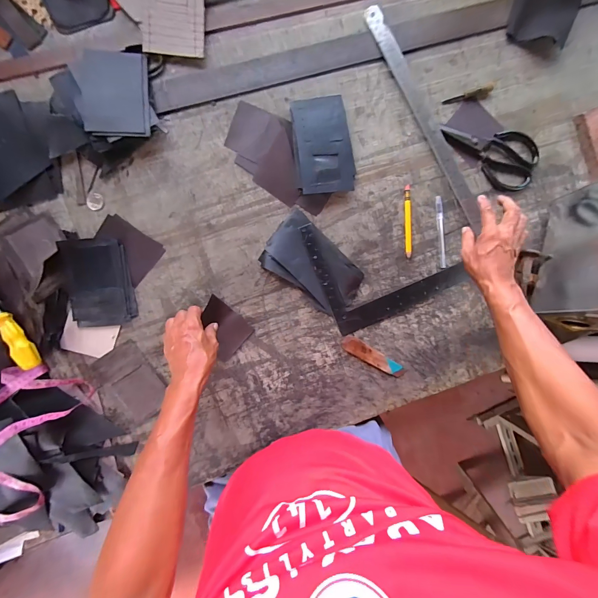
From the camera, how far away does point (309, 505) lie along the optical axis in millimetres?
274

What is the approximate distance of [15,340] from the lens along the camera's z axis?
0.46m

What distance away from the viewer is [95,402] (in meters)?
0.49

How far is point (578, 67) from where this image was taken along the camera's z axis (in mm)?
581

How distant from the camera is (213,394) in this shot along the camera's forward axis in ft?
1.70

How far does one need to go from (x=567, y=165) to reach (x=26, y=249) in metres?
0.98

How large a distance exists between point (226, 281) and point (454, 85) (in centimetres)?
54.0

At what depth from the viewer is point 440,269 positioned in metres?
0.56

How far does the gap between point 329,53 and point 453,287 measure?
46.8 centimetres

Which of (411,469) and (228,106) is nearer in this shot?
(228,106)

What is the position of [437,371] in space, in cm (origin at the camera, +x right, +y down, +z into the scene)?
(26.9, 14.1, 57.9)

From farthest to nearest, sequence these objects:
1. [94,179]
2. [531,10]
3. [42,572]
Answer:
1. [42,572]
2. [531,10]
3. [94,179]

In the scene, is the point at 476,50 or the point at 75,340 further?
the point at 476,50

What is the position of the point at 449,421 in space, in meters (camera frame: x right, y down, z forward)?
(0.806, 0.656, 1.599)

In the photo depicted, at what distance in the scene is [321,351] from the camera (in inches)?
21.47

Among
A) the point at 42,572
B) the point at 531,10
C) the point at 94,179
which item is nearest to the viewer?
the point at 94,179

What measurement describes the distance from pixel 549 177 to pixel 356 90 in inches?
16.32

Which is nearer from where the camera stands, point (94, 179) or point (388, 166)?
point (94, 179)

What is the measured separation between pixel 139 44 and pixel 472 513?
6.342 feet

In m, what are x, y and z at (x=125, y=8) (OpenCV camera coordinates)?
(-0.262, -0.438, 0.451)

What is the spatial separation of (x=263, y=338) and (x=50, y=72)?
0.52 metres

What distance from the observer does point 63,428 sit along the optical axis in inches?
18.79

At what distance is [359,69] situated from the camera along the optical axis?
512 millimetres
